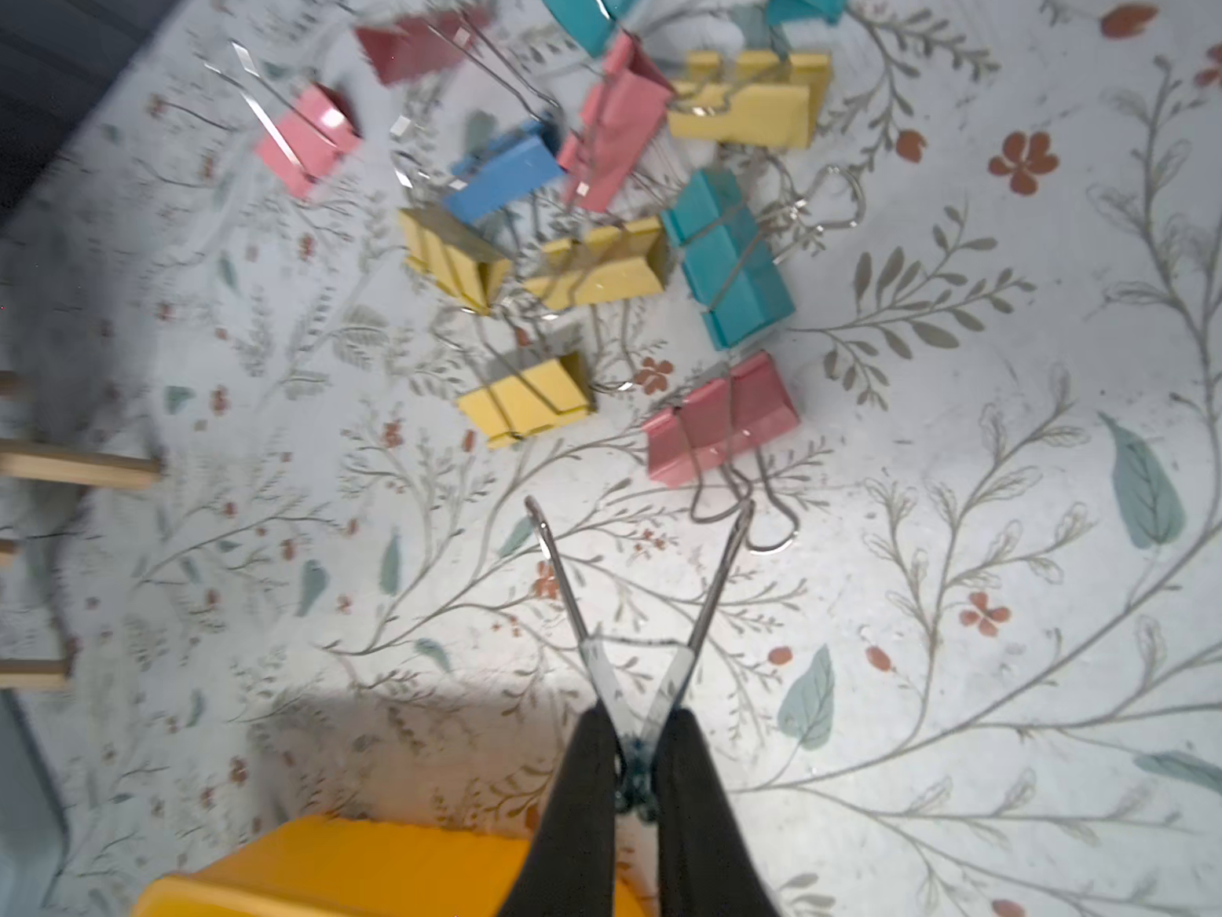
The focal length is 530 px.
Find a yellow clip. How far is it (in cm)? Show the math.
Position in the image: (762, 103)
Opposite edges: (678, 94), (822, 101)
Apparent size = √((822 - 678)² + (101 - 94)²) = 144 px
True size ≈ 4.8 cm
Depth = focal length × true size / apparent size = 530 × 4.8 / 144 = 17.7 cm
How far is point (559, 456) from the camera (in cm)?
21.9
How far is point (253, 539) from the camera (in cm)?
29.8
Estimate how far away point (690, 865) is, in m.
0.061
